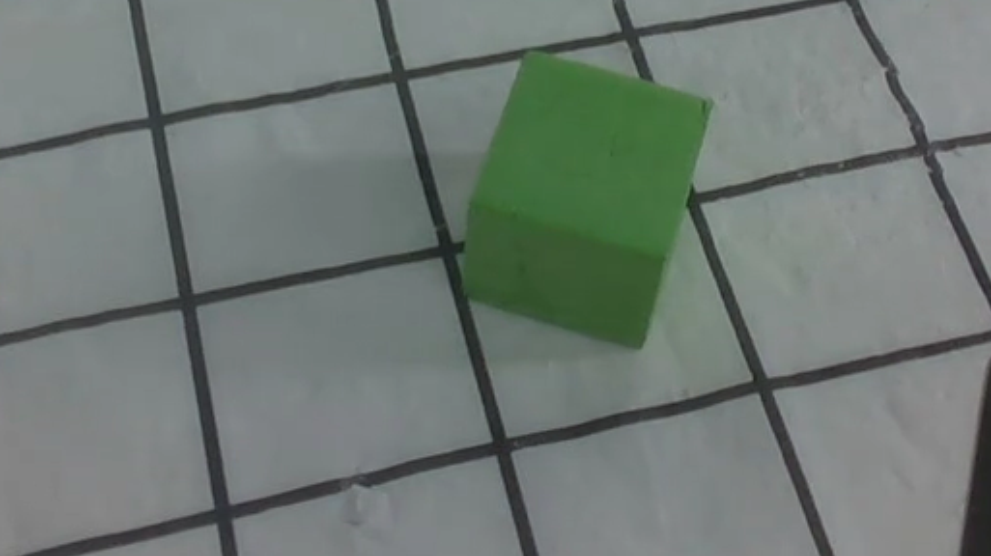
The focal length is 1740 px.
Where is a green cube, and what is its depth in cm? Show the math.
Location: (584, 188)
Endpoints: (543, 319), (618, 73)
Size in pixels = √((618 - 543)² + (319 - 73)²) = 257 px
True size ≈ 4.5 cm
Depth = focal length · true size / size in pixels = 1740 · 4.5 / 257 = 30.5 cm
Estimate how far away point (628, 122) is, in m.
0.297
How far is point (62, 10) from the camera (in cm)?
34.7
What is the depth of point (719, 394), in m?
0.304
